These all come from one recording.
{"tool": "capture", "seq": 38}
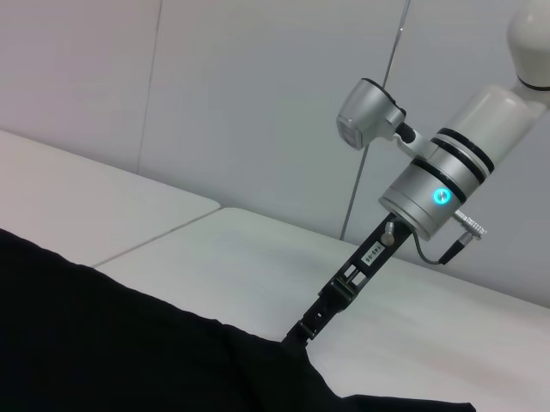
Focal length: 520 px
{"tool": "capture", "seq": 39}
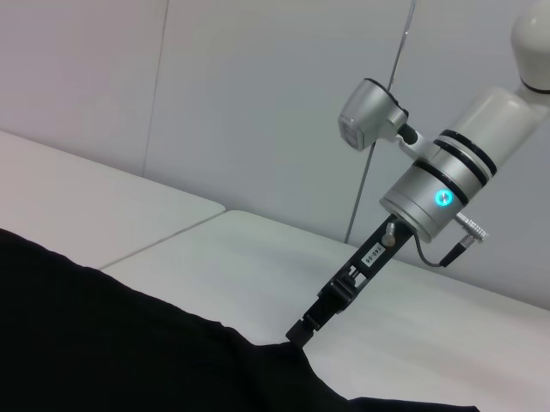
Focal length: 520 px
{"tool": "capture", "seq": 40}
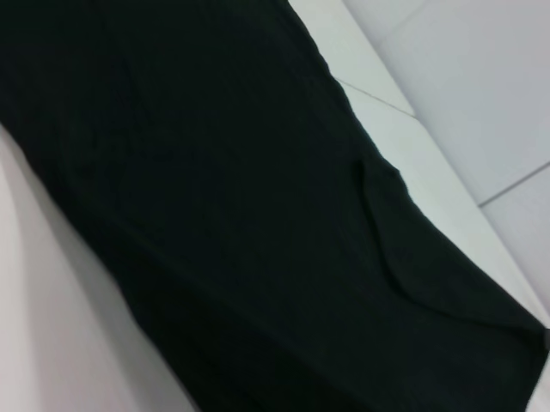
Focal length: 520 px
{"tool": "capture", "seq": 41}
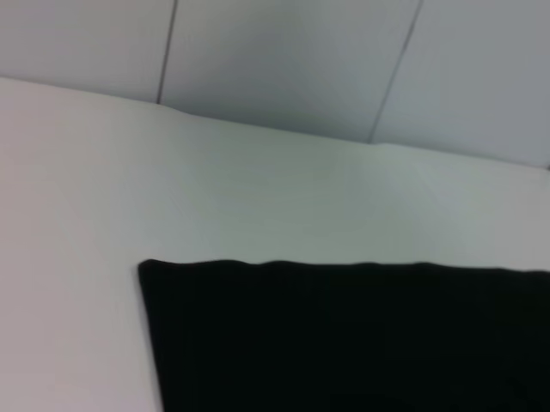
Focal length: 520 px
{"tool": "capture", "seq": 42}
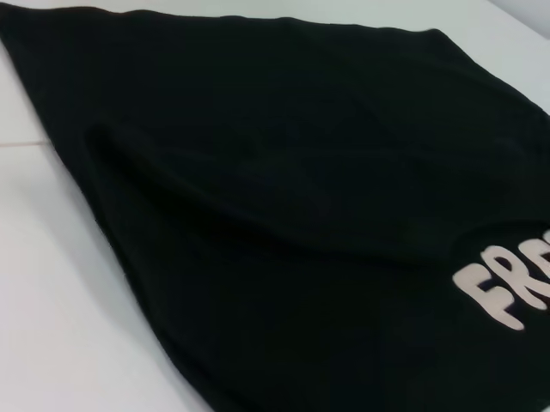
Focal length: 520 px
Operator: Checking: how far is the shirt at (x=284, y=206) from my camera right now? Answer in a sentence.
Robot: The picture puts the shirt at (x=284, y=206) at a depth of 0.304 meters.
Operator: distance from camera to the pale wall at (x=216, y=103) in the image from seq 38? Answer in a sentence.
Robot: Relative to the camera, the pale wall at (x=216, y=103) in the image from seq 38 sits at a depth of 0.874 meters.
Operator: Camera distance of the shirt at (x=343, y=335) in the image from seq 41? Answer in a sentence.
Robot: Seen from the camera, the shirt at (x=343, y=335) in the image from seq 41 lies at a depth of 0.394 meters.
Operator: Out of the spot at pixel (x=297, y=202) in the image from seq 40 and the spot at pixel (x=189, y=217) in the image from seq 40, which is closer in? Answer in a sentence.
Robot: In the comparison between the spot at pixel (x=297, y=202) in the image from seq 40 and the spot at pixel (x=189, y=217) in the image from seq 40, the closer to the camera is the spot at pixel (x=189, y=217) in the image from seq 40.
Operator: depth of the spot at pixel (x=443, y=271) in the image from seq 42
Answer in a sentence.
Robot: The distance between the lens and the spot at pixel (x=443, y=271) in the image from seq 42 is 0.308 meters.
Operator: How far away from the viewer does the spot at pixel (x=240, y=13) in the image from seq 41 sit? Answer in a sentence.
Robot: The distance from the camera to the spot at pixel (x=240, y=13) in the image from seq 41 is 0.785 meters.
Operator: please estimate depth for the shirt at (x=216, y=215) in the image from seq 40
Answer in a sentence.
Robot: The shirt at (x=216, y=215) in the image from seq 40 lies at roughly 0.326 meters from the camera.
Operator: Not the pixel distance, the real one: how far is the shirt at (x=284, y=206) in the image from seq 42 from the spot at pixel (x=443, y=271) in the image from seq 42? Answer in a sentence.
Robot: The shirt at (x=284, y=206) in the image from seq 42 and the spot at pixel (x=443, y=271) in the image from seq 42 are 0.101 meters apart.
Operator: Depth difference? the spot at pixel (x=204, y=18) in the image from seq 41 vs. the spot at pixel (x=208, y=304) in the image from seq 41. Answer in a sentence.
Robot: The distance from the camera to the spot at pixel (x=204, y=18) in the image from seq 41 minus the distance to the spot at pixel (x=208, y=304) in the image from seq 41 comes out to 0.388 meters.
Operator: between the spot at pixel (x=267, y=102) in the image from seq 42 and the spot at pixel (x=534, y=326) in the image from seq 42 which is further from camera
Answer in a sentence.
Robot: From the camera's viewpoint, the farther of the spot at pixel (x=267, y=102) in the image from seq 42 and the spot at pixel (x=534, y=326) in the image from seq 42 is the spot at pixel (x=267, y=102) in the image from seq 42.
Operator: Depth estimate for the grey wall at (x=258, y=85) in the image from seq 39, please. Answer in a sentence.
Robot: From the lens, the grey wall at (x=258, y=85) in the image from seq 39 is about 0.850 meters away.
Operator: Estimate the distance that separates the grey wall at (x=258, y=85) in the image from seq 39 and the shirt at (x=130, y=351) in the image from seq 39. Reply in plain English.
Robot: Straight-line distance, the grey wall at (x=258, y=85) in the image from seq 39 to the shirt at (x=130, y=351) in the image from seq 39: 0.537 meters.
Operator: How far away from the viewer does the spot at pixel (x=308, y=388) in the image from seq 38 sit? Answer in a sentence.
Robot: The camera depth at the spot at pixel (x=308, y=388) in the image from seq 38 is 0.420 meters.
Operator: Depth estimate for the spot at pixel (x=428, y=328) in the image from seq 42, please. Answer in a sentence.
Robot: The z-distance from the camera to the spot at pixel (x=428, y=328) in the image from seq 42 is 0.268 meters.
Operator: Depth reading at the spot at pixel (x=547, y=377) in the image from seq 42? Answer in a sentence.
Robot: The distance from the camera to the spot at pixel (x=547, y=377) in the image from seq 42 is 0.269 meters.
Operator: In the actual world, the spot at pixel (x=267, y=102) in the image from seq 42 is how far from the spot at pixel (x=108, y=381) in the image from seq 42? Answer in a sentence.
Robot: Taking depth into account, the spot at pixel (x=267, y=102) in the image from seq 42 and the spot at pixel (x=108, y=381) in the image from seq 42 are 0.262 meters apart.
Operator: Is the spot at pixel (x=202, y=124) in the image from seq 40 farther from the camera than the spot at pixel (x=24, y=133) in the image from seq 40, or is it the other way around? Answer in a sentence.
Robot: As for the spot at pixel (x=202, y=124) in the image from seq 40 and the spot at pixel (x=24, y=133) in the image from seq 40, the farther away is the spot at pixel (x=202, y=124) in the image from seq 40.
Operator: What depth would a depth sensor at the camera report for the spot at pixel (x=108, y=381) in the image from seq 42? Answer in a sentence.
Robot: The distance from the camera to the spot at pixel (x=108, y=381) in the image from seq 42 comes out to 0.205 meters.
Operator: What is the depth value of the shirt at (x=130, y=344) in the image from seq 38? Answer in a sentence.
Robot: The distance between the lens and the shirt at (x=130, y=344) in the image from seq 38 is 0.433 meters.
